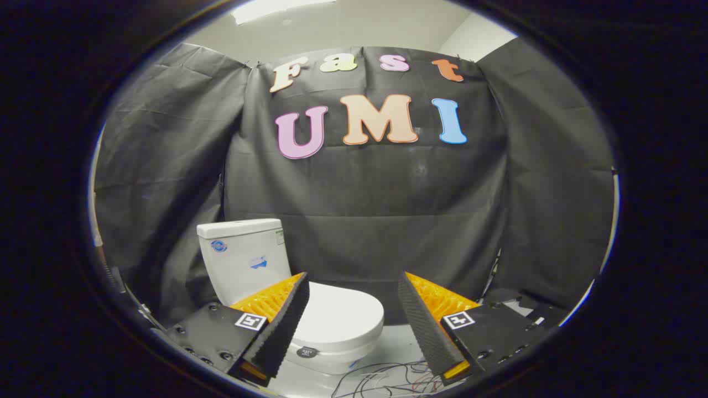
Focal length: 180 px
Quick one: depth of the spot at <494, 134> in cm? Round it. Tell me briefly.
73cm or so.
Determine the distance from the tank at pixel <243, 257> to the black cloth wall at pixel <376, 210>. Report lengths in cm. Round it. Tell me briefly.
About 60cm.
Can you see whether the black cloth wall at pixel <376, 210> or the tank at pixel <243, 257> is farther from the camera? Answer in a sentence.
The black cloth wall sits farther back.
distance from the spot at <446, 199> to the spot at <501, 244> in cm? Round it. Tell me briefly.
About 53cm.
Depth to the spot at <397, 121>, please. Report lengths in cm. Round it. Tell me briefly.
76cm.
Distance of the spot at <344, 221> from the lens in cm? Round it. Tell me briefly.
Looks like 85cm.
